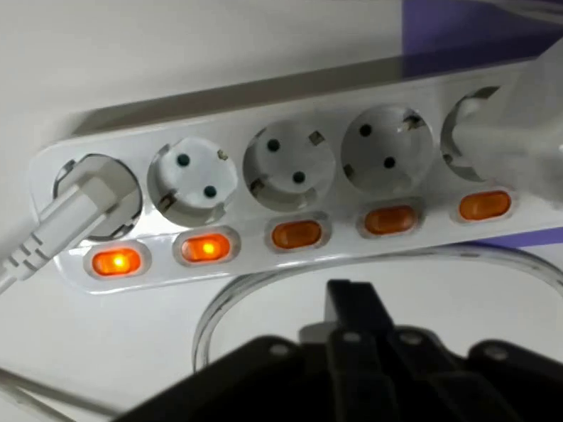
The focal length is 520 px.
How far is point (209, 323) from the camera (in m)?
0.29
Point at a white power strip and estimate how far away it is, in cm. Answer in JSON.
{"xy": [242, 171], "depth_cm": 22.3}
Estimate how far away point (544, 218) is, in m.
0.23
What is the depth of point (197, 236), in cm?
23.5
